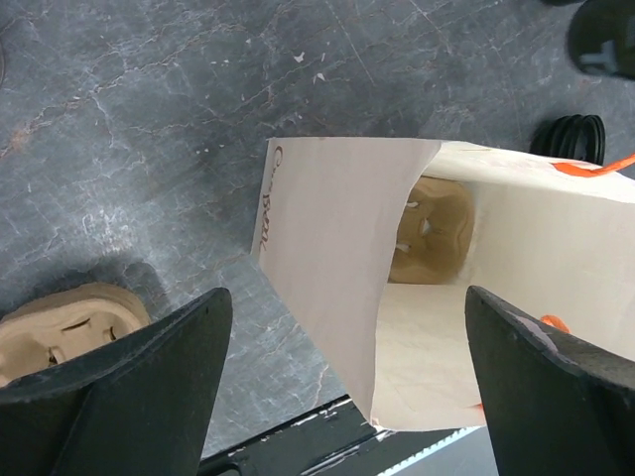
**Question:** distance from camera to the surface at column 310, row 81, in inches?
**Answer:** It's roughly 15.7 in from the lens.

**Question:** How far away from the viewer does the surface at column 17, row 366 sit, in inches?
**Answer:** Close to 12.5 in.

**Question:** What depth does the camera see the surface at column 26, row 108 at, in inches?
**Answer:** I'd estimate 13.3 in.

